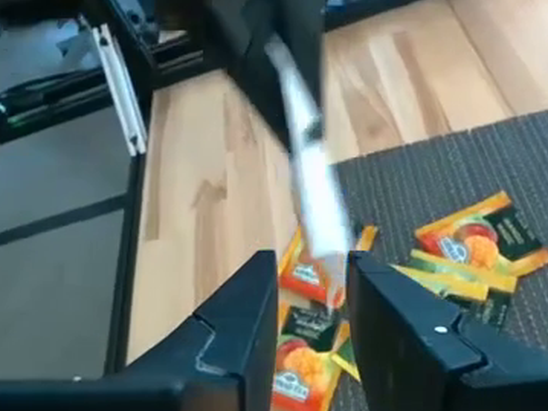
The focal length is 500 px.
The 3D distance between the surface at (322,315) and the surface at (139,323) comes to 6.5 in.
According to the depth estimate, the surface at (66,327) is 55.2 in from the camera.
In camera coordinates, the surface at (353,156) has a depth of 18.5 in.
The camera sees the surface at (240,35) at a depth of 6.2 in.
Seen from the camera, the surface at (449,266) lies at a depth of 14.5 in.
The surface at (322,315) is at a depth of 15.1 in.
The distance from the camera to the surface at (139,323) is 17.3 in.
